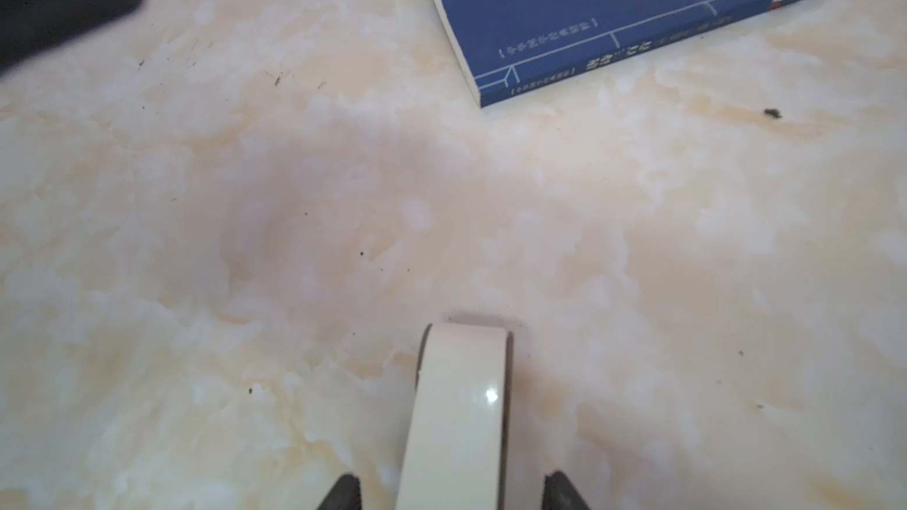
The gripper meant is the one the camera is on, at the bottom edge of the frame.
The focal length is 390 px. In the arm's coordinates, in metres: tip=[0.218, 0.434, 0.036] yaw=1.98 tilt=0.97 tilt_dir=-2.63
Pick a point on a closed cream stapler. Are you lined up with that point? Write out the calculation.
Closed cream stapler: pixel (460, 382)
Spot straight below the gripper: (443, 495)
Offset right in the image ≈ 0.006 m
Offset up in the image ≈ 0.024 m
Image right, in the arm's axes = (cos(yaw), sin(yaw)) = (cos(1.98), sin(1.98)) = (-0.398, 0.917)
Image up, in the arm's axes = (-sin(yaw), cos(yaw)) = (-0.917, -0.398)
Move = offset right × image right + offset up × image up = 0.006 × (-0.398, 0.917) + 0.024 × (-0.917, -0.398) = (-0.024, -0.004) m
New position = tip + move = (0.218, 0.434) + (-0.024, -0.004) = (0.194, 0.430) m
Distance to move = √((-0.024)² + (-0.004)²) = 0.024 m
Lined up (within 0.02 m)? 0.024 ≥ 0.02, so no
